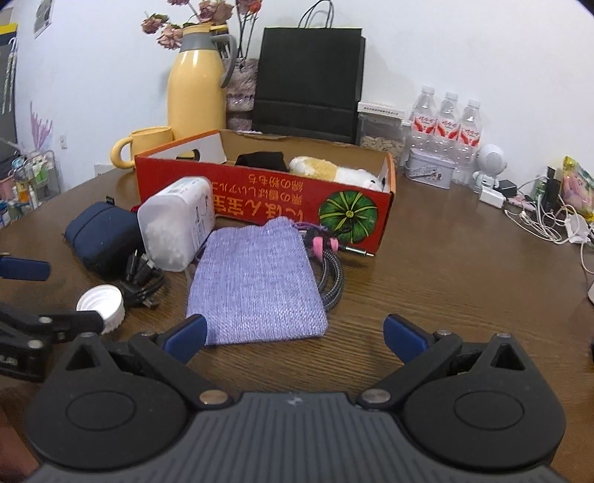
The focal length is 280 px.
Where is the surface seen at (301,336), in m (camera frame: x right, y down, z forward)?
(0.003, 0.058, 0.177)

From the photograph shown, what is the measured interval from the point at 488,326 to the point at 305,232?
0.196 metres

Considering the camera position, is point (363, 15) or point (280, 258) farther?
point (363, 15)

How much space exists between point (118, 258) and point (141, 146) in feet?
1.217

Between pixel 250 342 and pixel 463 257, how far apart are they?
27.4 cm

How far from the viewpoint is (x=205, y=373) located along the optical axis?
154mm

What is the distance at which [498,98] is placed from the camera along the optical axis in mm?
490

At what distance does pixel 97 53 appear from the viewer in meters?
0.771

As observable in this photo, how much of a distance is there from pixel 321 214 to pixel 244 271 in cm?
10.5

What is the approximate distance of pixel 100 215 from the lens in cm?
22.4

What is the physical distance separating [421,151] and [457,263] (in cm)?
38.0

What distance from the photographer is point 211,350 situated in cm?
17.0

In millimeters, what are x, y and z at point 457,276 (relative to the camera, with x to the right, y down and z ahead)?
(174, 31, 263)

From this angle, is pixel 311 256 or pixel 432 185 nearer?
pixel 311 256

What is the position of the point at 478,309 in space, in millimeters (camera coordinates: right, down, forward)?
(175, 58, 220)

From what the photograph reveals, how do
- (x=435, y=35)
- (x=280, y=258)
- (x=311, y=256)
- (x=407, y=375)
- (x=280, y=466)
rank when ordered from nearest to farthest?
(x=280, y=466), (x=407, y=375), (x=280, y=258), (x=311, y=256), (x=435, y=35)

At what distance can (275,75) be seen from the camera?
574mm

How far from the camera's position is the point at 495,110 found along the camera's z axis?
1.678 ft

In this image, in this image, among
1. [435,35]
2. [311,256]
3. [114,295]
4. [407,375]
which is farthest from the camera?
[435,35]

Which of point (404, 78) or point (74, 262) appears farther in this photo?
point (404, 78)

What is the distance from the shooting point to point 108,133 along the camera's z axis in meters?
0.962

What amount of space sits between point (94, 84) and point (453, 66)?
1413 mm

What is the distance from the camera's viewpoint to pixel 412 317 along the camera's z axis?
210 mm
